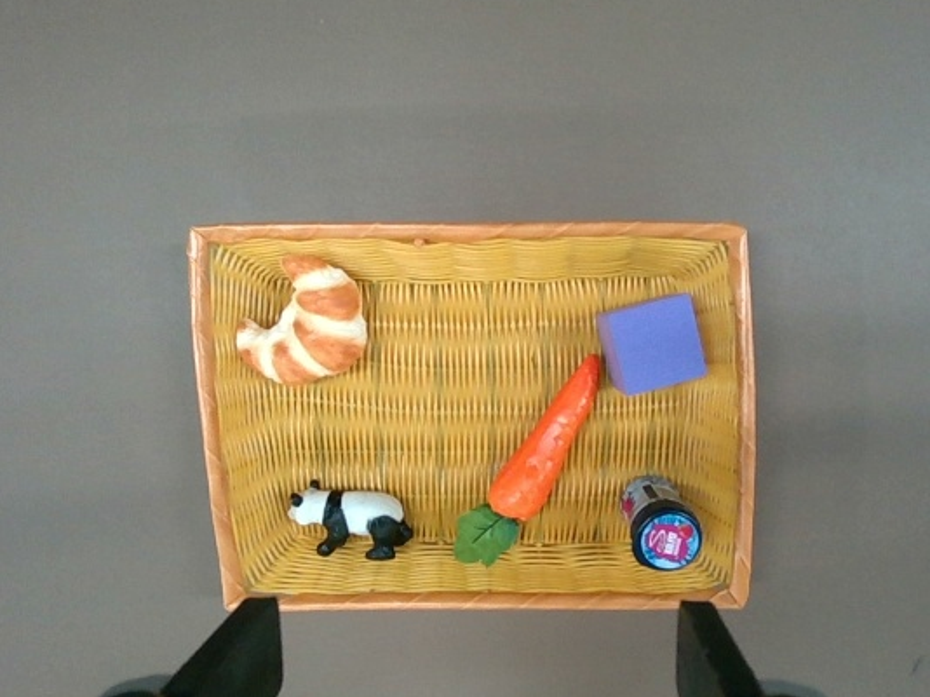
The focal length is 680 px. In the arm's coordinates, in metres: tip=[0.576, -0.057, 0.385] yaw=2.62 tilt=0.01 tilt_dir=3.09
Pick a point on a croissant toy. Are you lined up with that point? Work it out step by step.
Croissant toy: at (319, 335)
Where the gripper would land: (504, 423)
Offset right in the picture ≈ -0.132 m
Offset up in the picture ≈ 0.074 m
Picture right, in the arm's axes = (cos(yaw), sin(yaw)) = (cos(2.62), sin(2.62)) = (-0.867, 0.498)
Picture up, in the arm's axes = (-sin(yaw), cos(yaw)) = (-0.498, -0.867)
Move = offset right * picture right + offset up * picture up = -0.132 * (-0.867, 0.498) + 0.074 * (-0.498, -0.867) = (0.078, -0.130) m
New position = tip + move = (0.576, -0.057) + (0.078, -0.130) = (0.654, -0.187) m
Distance to move = sqrt(0.078^2 + (-0.130)^2) = 0.152 m
Lined up (within 0.02 m)? 0.152 >= 0.02, so no
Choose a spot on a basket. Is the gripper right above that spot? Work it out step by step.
Basket: at (478, 309)
Where the gripper would land: (504, 423)
Offset right in the picture ≈ -0.019 m
Offset up in the picture ≈ 0.092 m
Picture right, in the arm's axes = (cos(yaw), sin(yaw)) = (cos(2.62), sin(2.62)) = (-0.867, 0.498)
Picture up, in the arm's axes = (-sin(yaw), cos(yaw)) = (-0.498, -0.867)
Move = offset right * picture right + offset up * picture up = -0.019 * (-0.867, 0.498) + 0.092 * (-0.498, -0.867) = (-0.029, -0.089) m
New position = tip + move = (0.576, -0.057) + (-0.029, -0.089) = (0.547, -0.146) m
Distance to move = sqrt((-0.029)^2 + (-0.089)^2) = 0.094 m
Lined up (within 0.02 m)? 0.094 >= 0.02, so no
